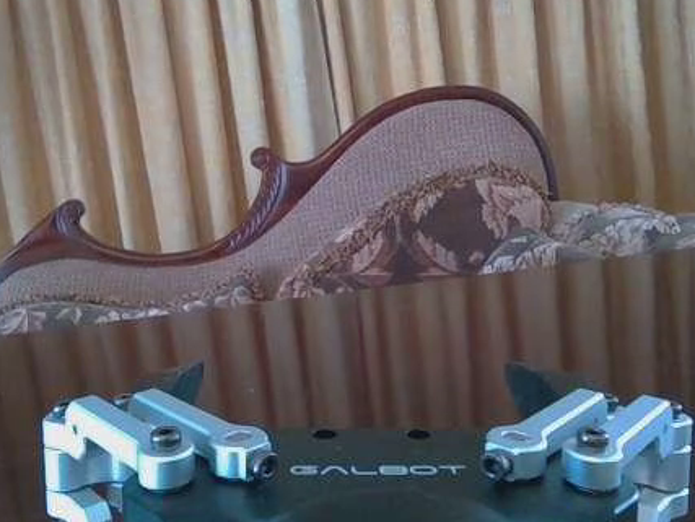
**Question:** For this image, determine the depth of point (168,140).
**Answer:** ~223.2 centimeters

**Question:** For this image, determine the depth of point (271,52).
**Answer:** ~219.5 centimeters

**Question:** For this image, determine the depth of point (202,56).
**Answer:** ~219.5 centimeters

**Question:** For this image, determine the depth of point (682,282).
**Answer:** ~53.4 centimeters

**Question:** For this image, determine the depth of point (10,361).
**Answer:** ~52.5 centimeters

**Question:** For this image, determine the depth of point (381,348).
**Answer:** ~46.2 centimeters

